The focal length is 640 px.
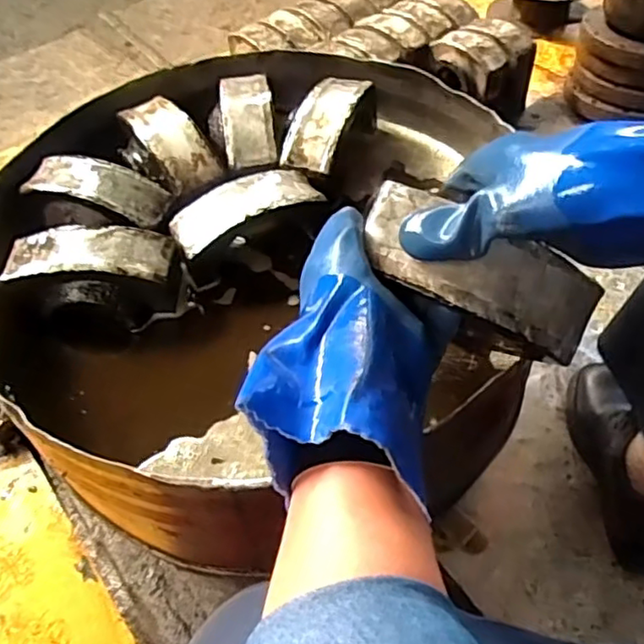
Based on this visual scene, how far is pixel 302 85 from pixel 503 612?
0.694 meters

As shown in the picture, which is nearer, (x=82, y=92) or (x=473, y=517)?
(x=473, y=517)

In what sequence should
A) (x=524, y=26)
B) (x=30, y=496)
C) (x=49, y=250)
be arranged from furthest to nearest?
(x=524, y=26) → (x=30, y=496) → (x=49, y=250)

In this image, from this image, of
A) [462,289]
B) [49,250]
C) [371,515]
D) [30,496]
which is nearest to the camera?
[371,515]

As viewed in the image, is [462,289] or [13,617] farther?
[13,617]

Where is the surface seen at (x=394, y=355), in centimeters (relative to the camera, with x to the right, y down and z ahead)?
(3.9, 1.8, 34.3)

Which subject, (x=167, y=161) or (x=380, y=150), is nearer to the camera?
(x=167, y=161)

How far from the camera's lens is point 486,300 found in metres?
0.397

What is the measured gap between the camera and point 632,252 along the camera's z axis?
1.171 ft

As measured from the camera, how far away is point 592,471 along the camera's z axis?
0.857m

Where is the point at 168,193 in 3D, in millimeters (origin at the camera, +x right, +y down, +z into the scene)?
(-168, -141, 701)

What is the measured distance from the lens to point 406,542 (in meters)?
0.278

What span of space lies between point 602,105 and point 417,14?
0.409m

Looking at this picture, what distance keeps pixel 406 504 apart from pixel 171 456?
314 mm

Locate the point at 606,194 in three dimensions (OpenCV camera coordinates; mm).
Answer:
(147, -66, 332)

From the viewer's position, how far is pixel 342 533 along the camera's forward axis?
0.883ft

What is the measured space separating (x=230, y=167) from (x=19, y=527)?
588 millimetres

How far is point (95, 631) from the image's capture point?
0.810 meters

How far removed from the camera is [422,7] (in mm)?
1316

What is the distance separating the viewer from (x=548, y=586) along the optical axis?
0.777m

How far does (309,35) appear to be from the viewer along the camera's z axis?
1.312m

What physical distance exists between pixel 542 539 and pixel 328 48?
98.8cm

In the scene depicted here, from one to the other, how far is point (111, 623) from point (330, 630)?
69.1cm
